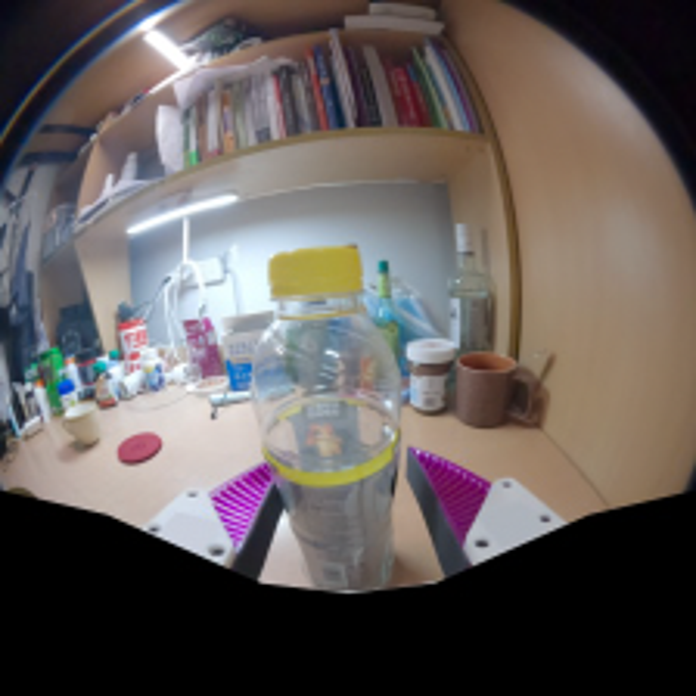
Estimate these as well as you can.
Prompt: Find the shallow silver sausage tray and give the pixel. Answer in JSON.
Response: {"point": null}

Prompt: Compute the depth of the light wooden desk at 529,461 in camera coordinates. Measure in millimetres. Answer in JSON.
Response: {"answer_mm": 269}

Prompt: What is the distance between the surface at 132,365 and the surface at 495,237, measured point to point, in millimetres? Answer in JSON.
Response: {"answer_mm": 969}

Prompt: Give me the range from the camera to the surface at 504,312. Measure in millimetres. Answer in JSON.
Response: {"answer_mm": 425}

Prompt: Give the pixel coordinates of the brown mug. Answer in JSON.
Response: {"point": [486, 386]}

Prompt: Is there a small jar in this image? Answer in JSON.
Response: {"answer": true}

